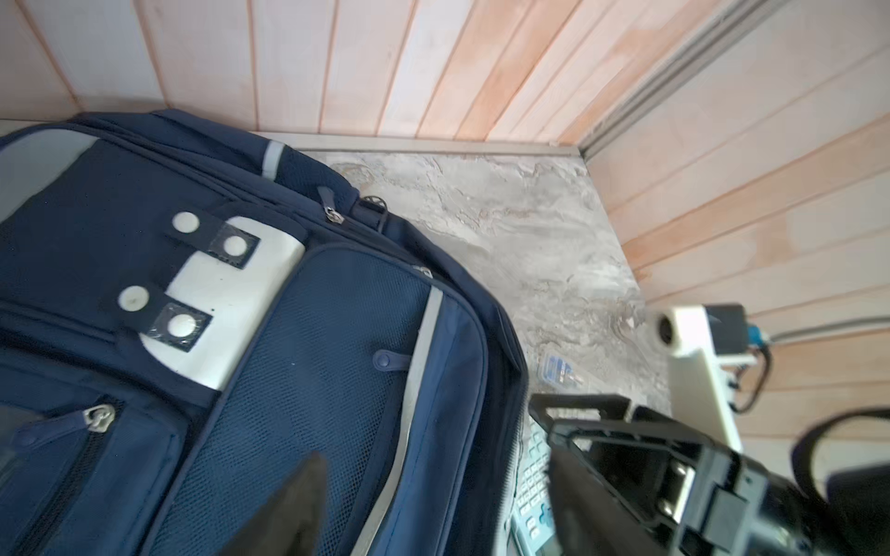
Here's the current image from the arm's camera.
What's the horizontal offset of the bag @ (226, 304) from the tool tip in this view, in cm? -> 14.2 to the left
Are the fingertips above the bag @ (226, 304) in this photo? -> no
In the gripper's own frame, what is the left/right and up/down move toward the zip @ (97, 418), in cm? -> 18.3 to the left; 4.8 down
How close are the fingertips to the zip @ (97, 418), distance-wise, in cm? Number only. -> 19.9
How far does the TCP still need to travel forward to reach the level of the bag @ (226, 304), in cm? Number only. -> 12.7
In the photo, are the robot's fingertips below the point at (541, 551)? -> no
